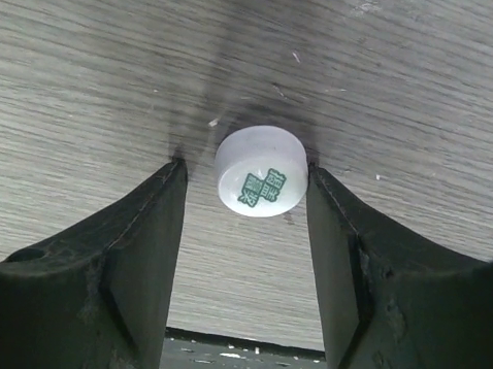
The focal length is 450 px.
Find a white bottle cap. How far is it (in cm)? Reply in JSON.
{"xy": [260, 154], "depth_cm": 13.4}
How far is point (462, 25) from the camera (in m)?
0.120
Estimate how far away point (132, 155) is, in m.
0.146
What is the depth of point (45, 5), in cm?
11.3
